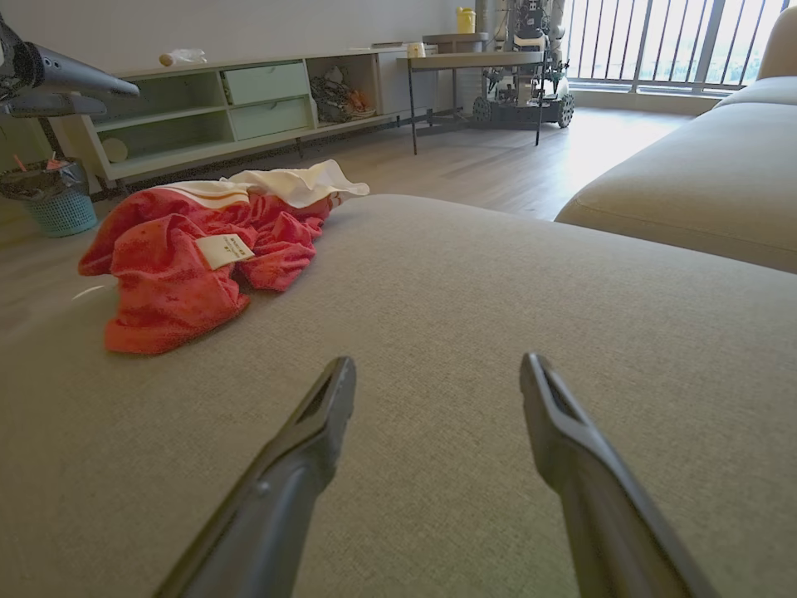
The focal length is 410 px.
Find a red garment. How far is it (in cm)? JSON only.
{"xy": [181, 297], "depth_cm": 26.2}
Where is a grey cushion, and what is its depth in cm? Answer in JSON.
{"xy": [764, 380], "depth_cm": 20.0}
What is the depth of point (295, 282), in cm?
31.9
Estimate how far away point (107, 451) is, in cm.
20.6
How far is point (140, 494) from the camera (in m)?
0.184
